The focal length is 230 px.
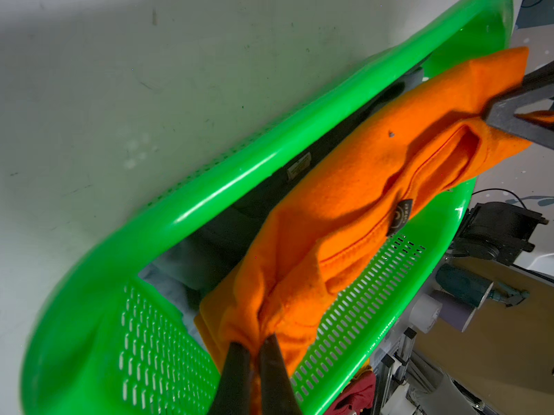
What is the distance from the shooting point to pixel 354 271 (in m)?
0.132

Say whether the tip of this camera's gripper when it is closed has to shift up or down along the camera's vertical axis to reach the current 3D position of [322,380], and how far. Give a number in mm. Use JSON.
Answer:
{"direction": "down", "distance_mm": 114}

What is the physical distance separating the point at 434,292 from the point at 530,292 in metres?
0.245

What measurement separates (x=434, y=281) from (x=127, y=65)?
916 millimetres

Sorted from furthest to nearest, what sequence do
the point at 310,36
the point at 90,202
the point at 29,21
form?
the point at 310,36 > the point at 90,202 > the point at 29,21

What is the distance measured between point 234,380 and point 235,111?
160 mm

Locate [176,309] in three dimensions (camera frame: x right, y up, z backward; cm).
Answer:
(-8.1, -7.7, -18.1)

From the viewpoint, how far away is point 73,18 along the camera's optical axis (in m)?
0.104

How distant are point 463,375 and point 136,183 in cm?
140.8

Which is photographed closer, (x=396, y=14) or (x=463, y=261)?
(x=396, y=14)

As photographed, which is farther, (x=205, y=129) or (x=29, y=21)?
(x=205, y=129)

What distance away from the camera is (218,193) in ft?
0.269

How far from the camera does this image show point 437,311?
73.6 centimetres

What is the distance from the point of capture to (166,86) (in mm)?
140

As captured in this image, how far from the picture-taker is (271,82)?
0.612ft

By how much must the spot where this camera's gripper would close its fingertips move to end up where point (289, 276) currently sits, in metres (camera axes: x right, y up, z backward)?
(0.014, 0.020, -0.009)

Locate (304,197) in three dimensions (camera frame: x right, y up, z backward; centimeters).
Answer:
(1.3, 0.5, -11.9)

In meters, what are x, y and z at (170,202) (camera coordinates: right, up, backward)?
(-0.036, 0.002, -0.076)

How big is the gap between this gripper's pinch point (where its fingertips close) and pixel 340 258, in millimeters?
55

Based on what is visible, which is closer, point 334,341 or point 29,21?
point 29,21

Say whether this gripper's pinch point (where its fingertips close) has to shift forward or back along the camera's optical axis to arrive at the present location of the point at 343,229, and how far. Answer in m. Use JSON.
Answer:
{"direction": "forward", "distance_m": 0.026}

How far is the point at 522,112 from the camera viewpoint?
16.9cm

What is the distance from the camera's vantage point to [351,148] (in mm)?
130

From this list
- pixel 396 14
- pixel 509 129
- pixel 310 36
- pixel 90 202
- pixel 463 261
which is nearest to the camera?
pixel 90 202

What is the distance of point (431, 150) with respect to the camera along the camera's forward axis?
14.7cm

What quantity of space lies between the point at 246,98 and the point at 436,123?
127 millimetres

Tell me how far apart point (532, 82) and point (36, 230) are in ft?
1.021
